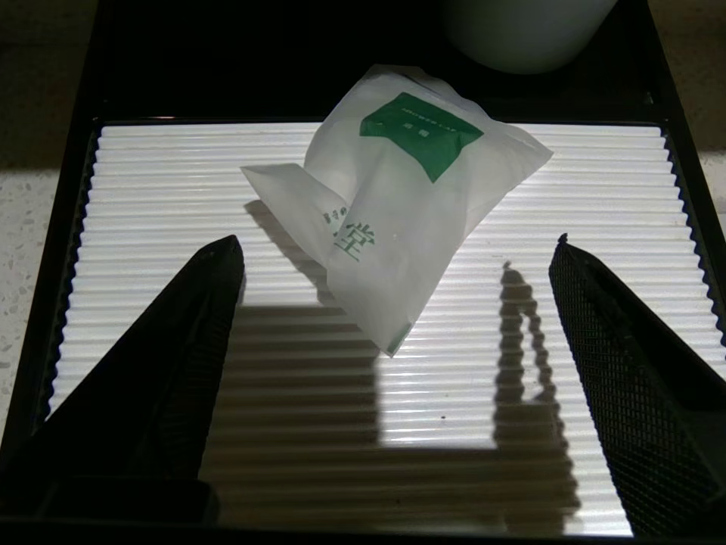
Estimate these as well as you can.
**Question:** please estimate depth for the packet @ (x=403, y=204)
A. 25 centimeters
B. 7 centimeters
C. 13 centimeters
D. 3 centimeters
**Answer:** C

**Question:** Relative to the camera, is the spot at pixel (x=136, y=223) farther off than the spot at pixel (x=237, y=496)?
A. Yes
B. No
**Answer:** A

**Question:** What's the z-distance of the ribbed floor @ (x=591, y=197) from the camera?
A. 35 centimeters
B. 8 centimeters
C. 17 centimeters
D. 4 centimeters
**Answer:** C

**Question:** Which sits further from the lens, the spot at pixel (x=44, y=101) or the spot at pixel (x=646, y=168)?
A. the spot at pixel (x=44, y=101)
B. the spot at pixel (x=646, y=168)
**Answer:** A

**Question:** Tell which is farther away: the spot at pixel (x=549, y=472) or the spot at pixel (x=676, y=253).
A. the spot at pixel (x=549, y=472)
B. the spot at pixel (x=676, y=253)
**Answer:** B

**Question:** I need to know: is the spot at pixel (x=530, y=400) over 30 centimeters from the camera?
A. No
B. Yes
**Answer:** A

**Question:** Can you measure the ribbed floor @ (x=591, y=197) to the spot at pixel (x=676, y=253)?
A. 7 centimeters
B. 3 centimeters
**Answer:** B

